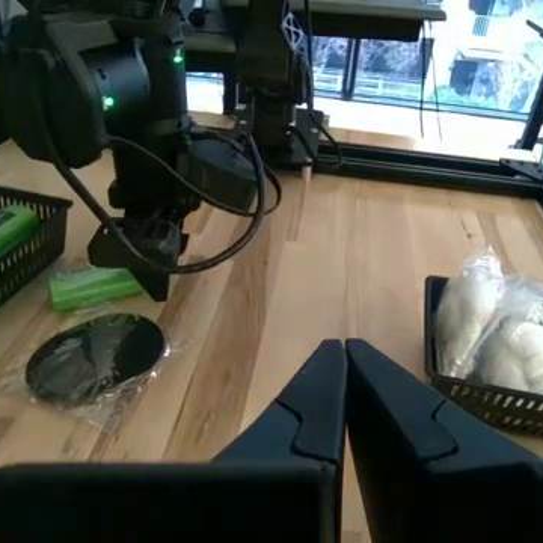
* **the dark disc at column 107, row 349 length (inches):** 4
